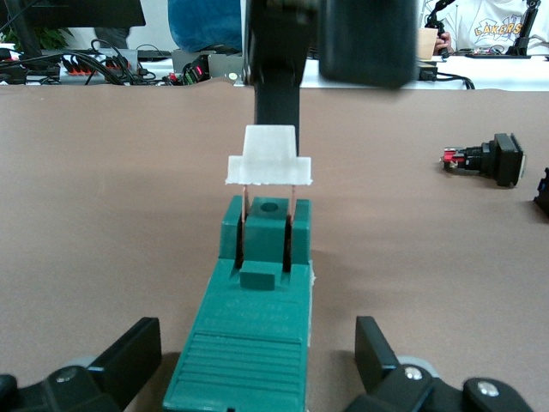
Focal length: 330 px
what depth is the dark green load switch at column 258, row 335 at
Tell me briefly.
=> 0.119 meters.
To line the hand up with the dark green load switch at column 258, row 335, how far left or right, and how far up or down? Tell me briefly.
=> The move is 0.004 meters right and 0.021 meters up.
